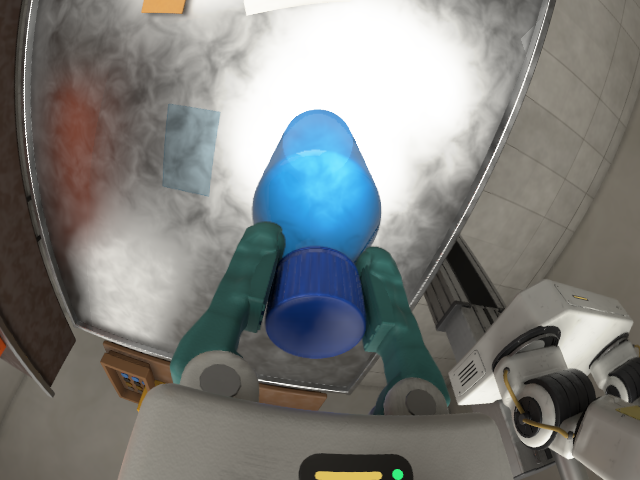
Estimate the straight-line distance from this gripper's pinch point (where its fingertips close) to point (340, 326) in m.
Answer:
0.037

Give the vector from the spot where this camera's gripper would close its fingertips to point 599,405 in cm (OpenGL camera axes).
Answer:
(30.7, -17.4, -6.2)

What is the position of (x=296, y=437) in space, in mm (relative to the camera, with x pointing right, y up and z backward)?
(-4, -31, -40)

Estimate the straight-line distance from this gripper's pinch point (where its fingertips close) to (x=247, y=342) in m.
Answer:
0.823

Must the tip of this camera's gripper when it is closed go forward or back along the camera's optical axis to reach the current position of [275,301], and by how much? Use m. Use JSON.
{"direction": "back", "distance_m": 0.032}

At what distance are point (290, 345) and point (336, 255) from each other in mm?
36

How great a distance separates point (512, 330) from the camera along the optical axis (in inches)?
15.11

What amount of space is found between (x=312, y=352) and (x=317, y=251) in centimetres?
3.7

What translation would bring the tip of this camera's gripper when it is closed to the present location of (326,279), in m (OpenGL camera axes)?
(0.003, -0.005, 0.031)

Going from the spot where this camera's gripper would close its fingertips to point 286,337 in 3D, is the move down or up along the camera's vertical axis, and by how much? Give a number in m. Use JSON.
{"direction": "down", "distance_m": 0.025}

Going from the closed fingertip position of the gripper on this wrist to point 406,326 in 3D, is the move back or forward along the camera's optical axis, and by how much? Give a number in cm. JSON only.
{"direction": "back", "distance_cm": 3.2}

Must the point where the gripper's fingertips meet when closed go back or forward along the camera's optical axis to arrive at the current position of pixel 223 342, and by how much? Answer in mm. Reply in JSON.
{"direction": "back", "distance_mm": 54}

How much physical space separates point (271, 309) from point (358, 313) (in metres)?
0.027

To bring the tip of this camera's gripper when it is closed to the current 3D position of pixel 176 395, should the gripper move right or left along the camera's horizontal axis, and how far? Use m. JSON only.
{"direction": "left", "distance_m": 0.023}

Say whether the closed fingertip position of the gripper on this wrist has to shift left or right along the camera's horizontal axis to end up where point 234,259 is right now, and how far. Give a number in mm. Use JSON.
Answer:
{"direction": "left", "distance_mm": 28}

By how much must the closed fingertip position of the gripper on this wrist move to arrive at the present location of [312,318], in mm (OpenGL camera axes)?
(-2, -17, 32)

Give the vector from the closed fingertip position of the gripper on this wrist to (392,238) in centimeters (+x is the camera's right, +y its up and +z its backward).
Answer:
(16.2, 1.1, -52.6)

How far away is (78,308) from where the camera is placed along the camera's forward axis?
2.644 ft

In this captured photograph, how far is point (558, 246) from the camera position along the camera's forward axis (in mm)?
1713

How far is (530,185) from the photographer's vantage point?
4.793 ft
